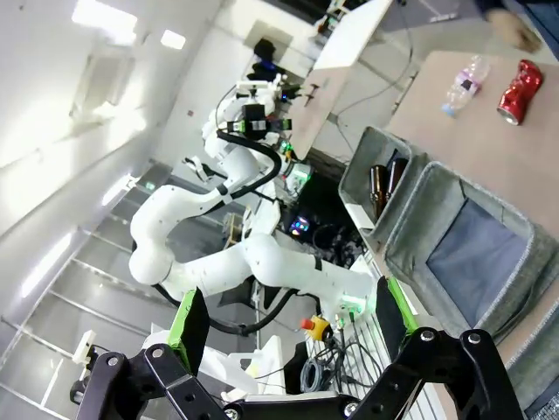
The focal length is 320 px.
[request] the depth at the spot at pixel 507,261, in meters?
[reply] 0.380 m
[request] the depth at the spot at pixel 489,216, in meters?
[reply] 0.444 m
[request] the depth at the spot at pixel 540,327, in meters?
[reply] 0.233 m
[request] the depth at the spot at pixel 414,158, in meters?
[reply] 0.565 m
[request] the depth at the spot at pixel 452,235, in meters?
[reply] 0.511 m
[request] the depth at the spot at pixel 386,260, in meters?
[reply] 0.548 m
